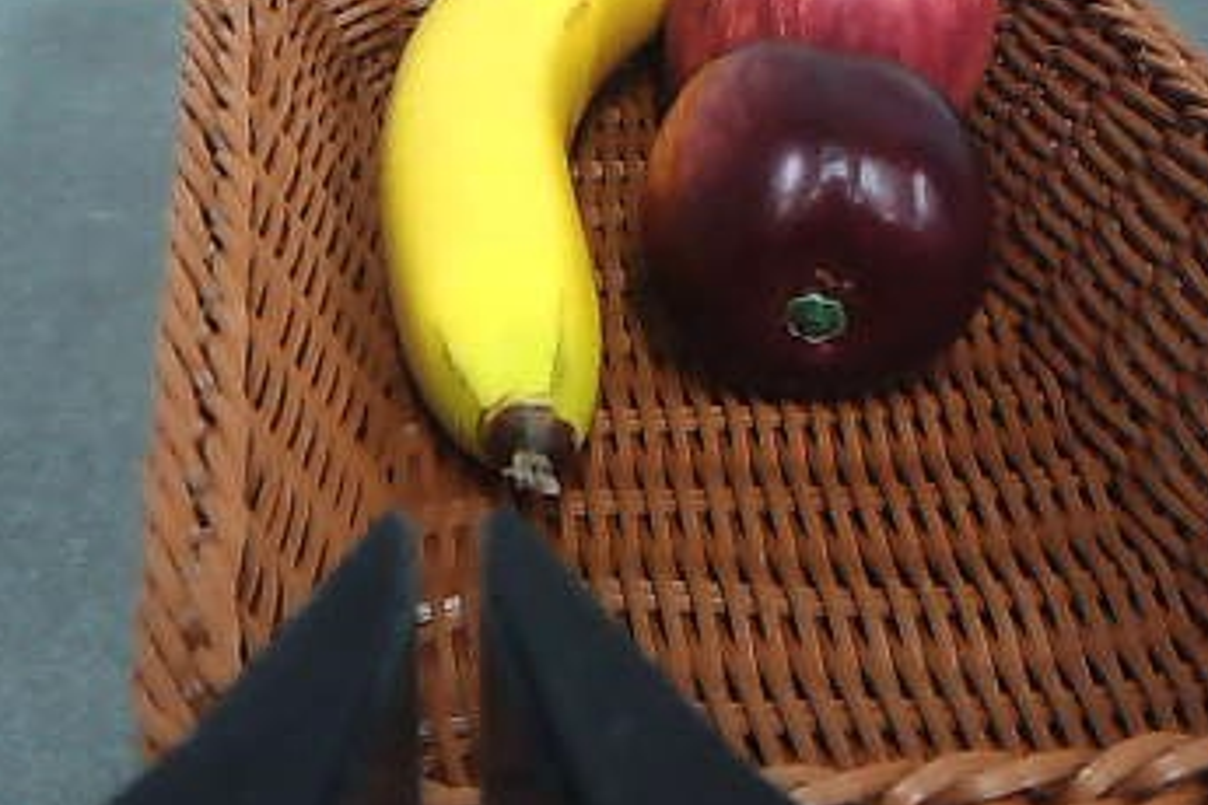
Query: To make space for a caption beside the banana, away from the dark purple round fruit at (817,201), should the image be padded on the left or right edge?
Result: Left
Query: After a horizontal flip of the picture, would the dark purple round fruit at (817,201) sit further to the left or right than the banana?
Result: Left
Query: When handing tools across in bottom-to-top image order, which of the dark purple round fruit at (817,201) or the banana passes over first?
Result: The dark purple round fruit
